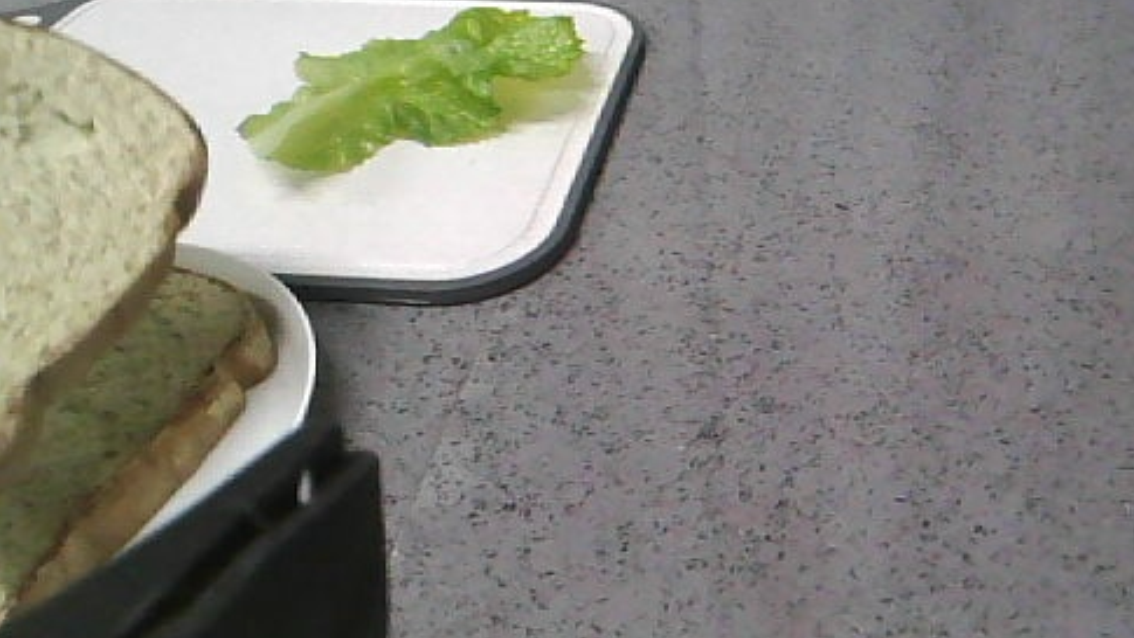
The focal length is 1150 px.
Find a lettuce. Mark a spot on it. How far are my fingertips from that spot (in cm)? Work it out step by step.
Where the fingertips would meet: at (764, 496), depth: about 11.7 cm
Lettuce: at (422, 89), depth: about 50.8 cm
Ahead = object depth - fingertip depth = 50.8 - 11.7 = 39.1 cm
Right of the fingertips: about -14.1 cm
Down from the fingertips: about -7.2 cm
Straight-line distance = sqrt(ahead^2 + right^2 + down^2) = sqrt(39.1^2 + (-14.1)^2 + (-7.2)^2) = 42.2 cm
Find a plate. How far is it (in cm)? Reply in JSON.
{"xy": [277, 407], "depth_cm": 36.0}
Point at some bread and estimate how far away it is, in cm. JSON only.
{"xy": [136, 428], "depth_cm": 32.6}
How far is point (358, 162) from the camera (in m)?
0.49
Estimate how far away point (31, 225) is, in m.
0.32
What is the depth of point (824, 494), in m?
0.34
